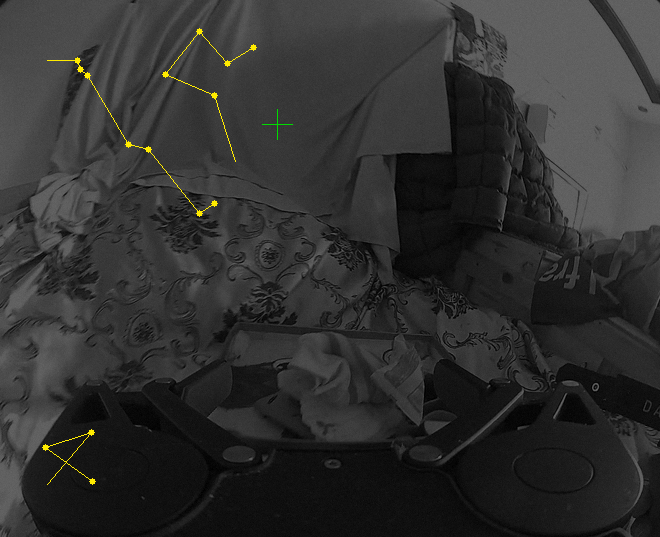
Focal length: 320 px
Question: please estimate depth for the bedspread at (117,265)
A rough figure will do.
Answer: 0.47 m.

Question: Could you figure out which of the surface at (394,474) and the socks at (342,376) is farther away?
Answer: The socks at (342,376).

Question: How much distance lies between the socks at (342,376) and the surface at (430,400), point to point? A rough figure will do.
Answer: 0.12 m.

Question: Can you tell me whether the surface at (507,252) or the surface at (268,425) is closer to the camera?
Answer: The surface at (268,425).

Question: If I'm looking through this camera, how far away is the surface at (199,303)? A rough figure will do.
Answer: 0.50 m.

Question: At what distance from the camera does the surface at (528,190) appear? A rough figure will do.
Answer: 0.78 m.

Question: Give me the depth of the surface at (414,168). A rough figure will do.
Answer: 0.81 m.

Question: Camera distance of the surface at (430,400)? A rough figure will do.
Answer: 0.34 m.

